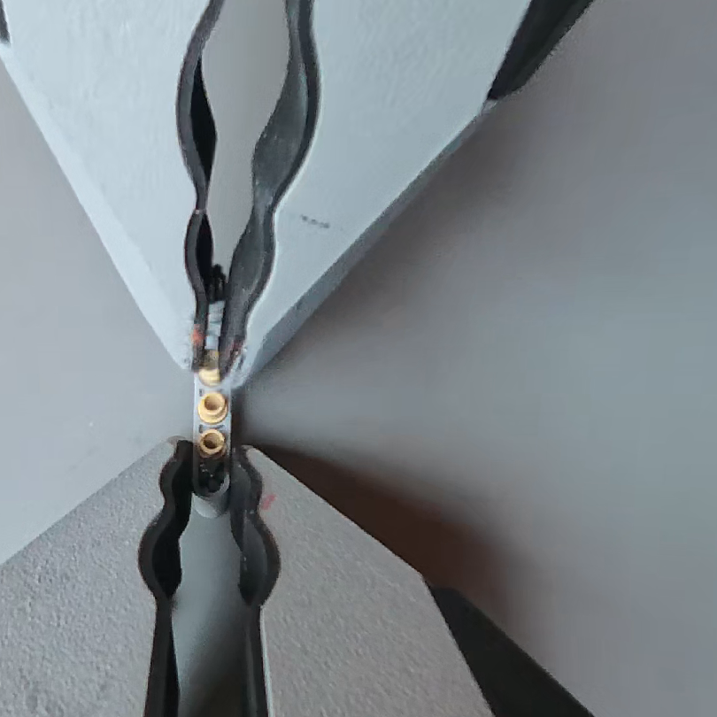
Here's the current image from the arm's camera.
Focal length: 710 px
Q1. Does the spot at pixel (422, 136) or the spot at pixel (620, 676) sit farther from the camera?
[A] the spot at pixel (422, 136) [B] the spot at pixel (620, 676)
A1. B

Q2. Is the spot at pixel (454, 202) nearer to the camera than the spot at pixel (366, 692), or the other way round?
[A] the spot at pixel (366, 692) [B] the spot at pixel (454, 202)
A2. A

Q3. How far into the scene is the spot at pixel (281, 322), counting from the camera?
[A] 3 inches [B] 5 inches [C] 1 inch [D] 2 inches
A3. B

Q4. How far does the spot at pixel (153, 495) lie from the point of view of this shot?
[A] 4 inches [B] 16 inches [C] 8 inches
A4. A

